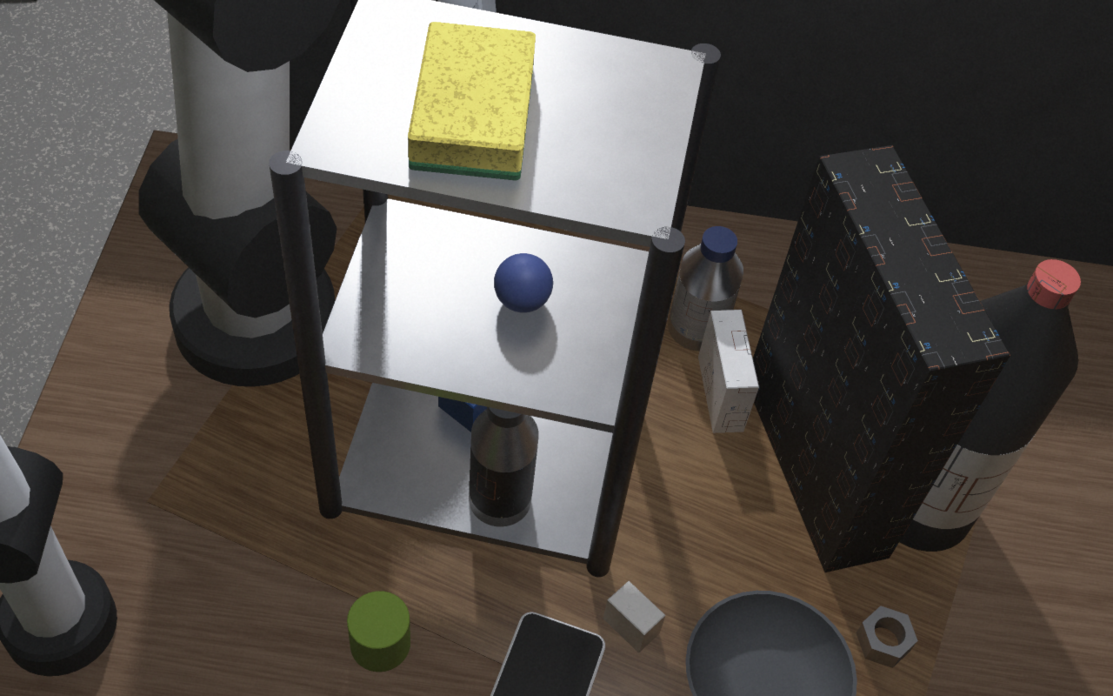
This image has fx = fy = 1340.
**Question:** Please tell me whether the point at (47, 198) or the cylinder at (379, 631) is farther from the camera. Answer in a sentence.
**Answer:** Between the point at (47, 198) and the cylinder at (379, 631), the one lying at greater depth is the point at (47, 198).

**Question:** Find the depth of the point at (200, 484). Round it. Answer in a sentence.
**Answer:** The distance between the lens and the point at (200, 484) is 110 centimetres.

**Question:** Which one's nearer, the bottle at (705, 285) or the point at (515, 62)? Answer in a sentence.
**Answer:** Comparing how far the bottle at (705, 285) and the point at (515, 62) are from the camera, the nearer is the point at (515, 62).

**Question:** Can you measure the bottle at (705, 285) to the box at (728, 371)? Round it. Answer in a sentence.
**Answer:** Going straight from the bottle at (705, 285) to the box at (728, 371) covers 8 centimetres.

